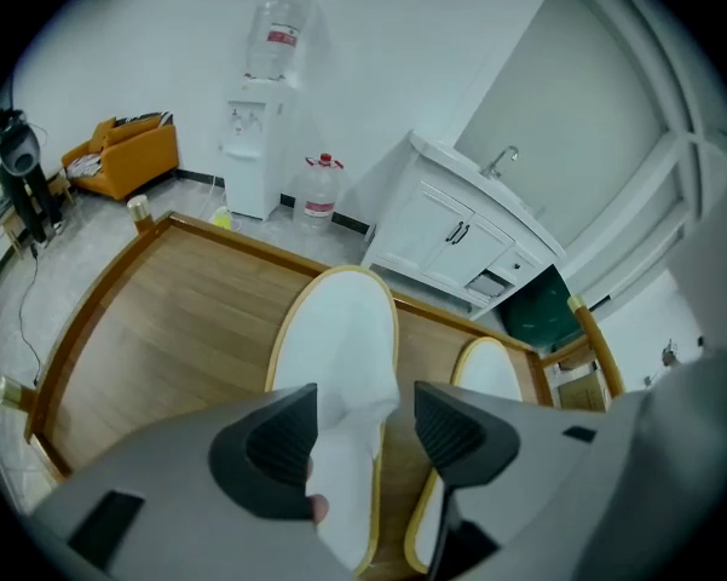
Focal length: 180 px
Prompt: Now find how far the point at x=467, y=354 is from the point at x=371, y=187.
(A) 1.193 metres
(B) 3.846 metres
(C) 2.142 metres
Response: (A)

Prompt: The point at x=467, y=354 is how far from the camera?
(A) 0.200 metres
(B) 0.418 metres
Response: (A)

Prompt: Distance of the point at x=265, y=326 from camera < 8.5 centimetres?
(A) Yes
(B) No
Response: (B)

